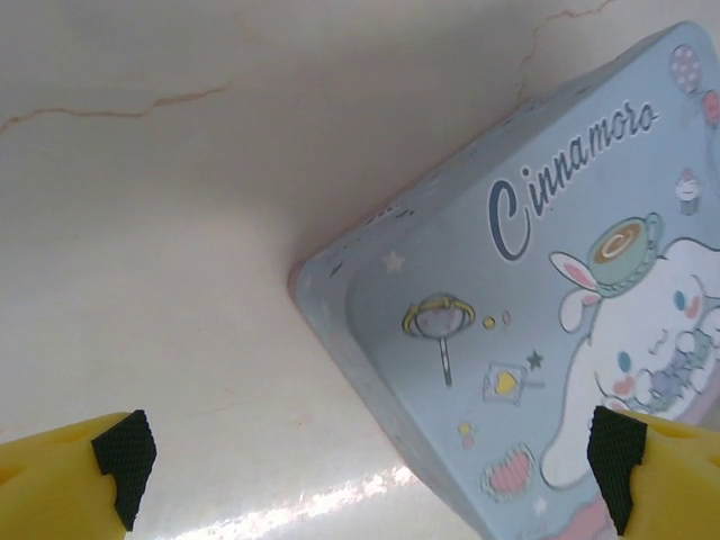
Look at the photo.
please estimate depth for pixel x=241, y=318
I need it in inches. A rough figure will do.
7 inches
Determine whether pixel x=357, y=330 or pixel x=203, y=465 is closer to the camera.
pixel x=357, y=330
From the camera, how far is pixel x=621, y=188, in inches? A rough figure will do.
6 inches
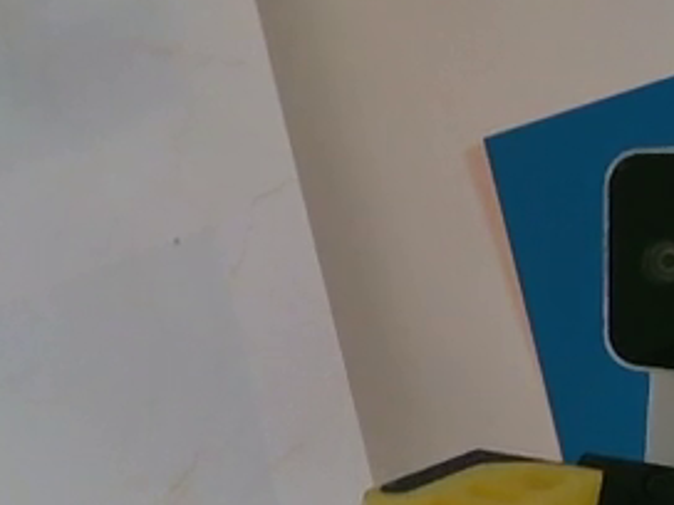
please estimate depth for pixel x=105, y=496
I need it in inches. A rough figure will do.
19 inches
Determine whether pixel x=405, y=427 or pixel x=38, y=318 is closer to the camera.
pixel x=38, y=318
From the camera, how far is pixel x=144, y=48, in inches? A rough figure will do.
24 inches
